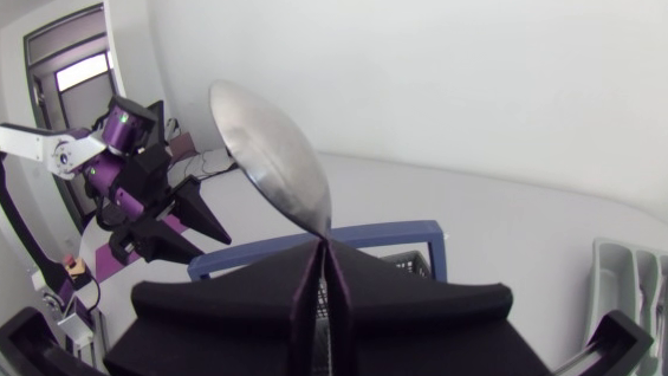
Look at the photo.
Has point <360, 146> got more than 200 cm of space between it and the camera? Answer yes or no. No.
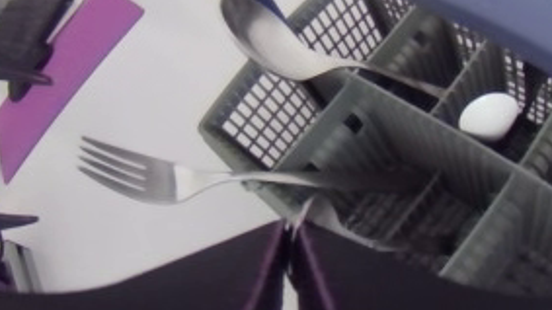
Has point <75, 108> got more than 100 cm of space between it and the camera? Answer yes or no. No.
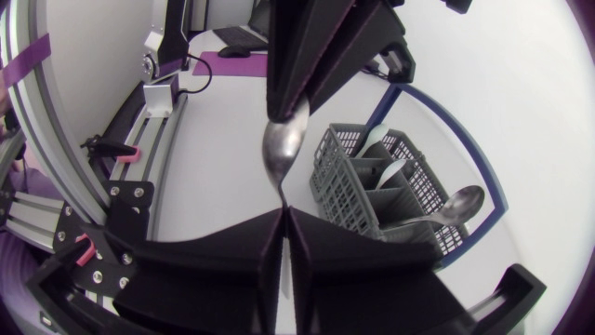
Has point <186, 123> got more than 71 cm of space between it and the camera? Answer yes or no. No.
